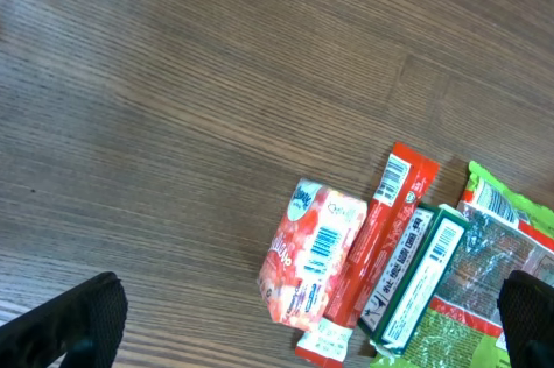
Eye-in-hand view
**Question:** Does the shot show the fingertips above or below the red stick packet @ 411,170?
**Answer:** below

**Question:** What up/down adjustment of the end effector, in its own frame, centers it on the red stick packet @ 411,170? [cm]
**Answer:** down by 4.6

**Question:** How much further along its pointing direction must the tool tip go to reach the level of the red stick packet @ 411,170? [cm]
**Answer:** 15.3

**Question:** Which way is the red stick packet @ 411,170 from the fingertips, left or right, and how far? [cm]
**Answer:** right by 6.5

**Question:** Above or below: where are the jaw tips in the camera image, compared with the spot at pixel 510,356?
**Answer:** above

